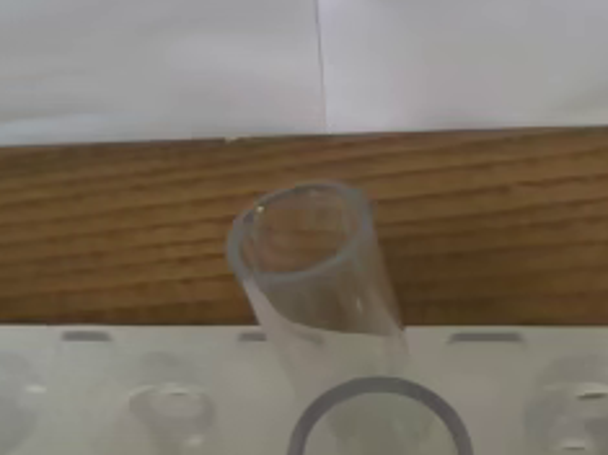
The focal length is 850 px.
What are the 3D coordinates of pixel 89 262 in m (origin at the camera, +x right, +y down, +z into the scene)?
(-0.066, 0.011, 0.271)

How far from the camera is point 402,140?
0.957ft

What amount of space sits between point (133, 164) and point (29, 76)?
4.2cm

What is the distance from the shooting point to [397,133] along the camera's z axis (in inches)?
11.61

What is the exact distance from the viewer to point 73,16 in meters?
0.267

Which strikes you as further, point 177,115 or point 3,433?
point 177,115

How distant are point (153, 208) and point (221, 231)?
2.6cm

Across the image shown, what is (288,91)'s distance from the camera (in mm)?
284

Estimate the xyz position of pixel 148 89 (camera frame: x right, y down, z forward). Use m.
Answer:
(-0.050, -0.045, 0.286)

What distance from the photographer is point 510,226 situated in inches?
10.34

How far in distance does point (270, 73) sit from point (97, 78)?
0.185 ft

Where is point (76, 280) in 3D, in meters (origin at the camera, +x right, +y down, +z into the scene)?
(-0.069, 0.017, 0.267)

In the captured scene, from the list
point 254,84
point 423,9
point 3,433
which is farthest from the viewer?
point 254,84

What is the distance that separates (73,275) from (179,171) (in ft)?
0.167

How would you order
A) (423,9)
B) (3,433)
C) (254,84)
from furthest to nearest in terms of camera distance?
(254,84)
(423,9)
(3,433)

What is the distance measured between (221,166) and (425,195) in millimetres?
70

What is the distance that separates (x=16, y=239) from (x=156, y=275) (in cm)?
5.1

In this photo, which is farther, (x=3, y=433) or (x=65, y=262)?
(x=65, y=262)

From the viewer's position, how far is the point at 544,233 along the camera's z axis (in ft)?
0.849

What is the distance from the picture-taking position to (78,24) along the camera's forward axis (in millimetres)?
268

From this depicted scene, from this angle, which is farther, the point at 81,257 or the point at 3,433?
the point at 81,257

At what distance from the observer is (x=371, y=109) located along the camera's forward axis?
0.287 meters

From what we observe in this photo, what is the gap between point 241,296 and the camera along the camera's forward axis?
0.255 m
